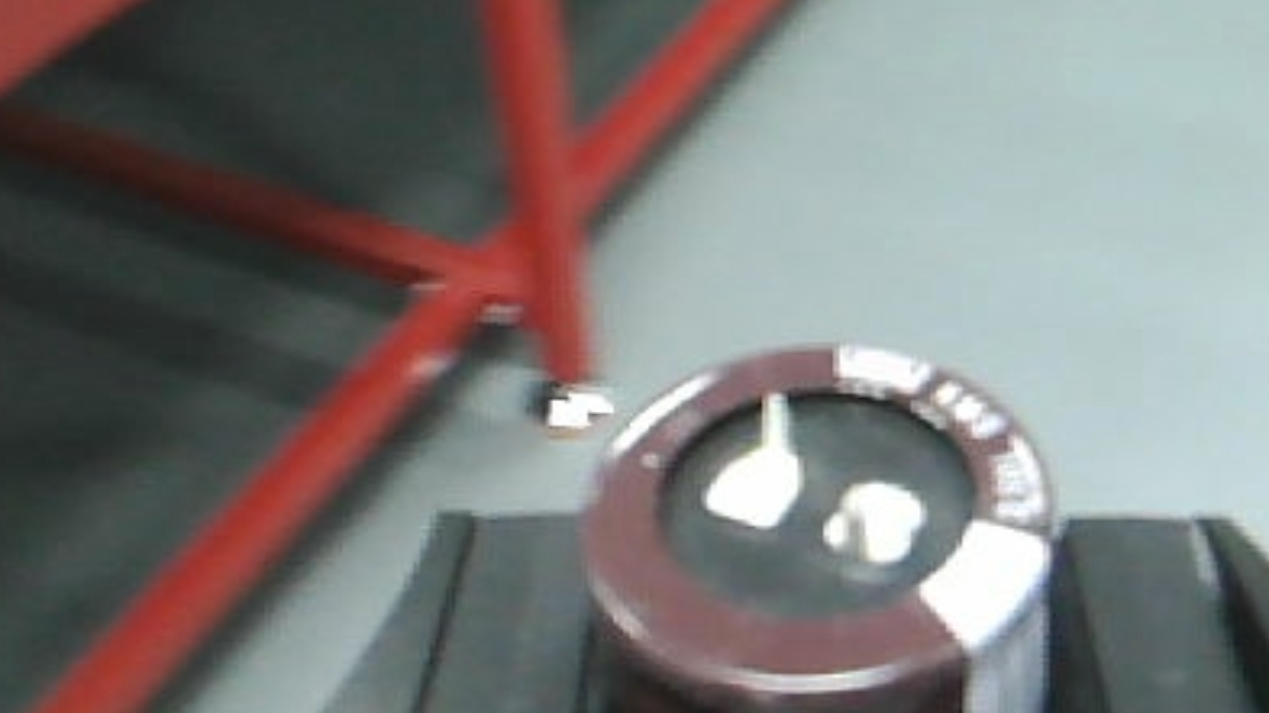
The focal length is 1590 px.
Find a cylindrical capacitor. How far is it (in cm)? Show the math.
Pixel: (821, 527)
Edges: (615, 685), (1044, 685)
Span in pixels = 1044 - 615 = 429 px
Physical span ≈ 3.0 cm
Distance from the camera = focal length × physical span / span in pixels = 1590 × 3.0 / 429 = 11.1 cm
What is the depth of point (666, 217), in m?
1.799
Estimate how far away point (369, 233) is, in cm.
160.6
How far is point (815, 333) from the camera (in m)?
1.636
